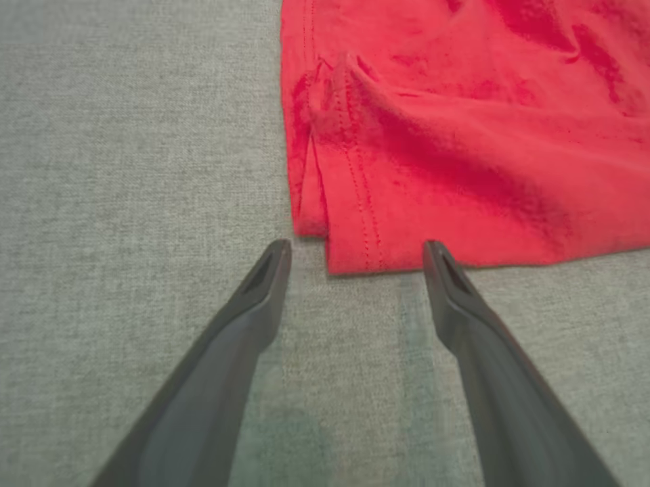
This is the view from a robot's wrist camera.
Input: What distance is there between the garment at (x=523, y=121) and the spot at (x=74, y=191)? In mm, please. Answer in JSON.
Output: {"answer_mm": 180}
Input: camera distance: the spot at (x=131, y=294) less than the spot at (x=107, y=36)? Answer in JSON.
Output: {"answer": true}
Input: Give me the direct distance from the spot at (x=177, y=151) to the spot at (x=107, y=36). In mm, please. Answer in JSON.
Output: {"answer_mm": 74}
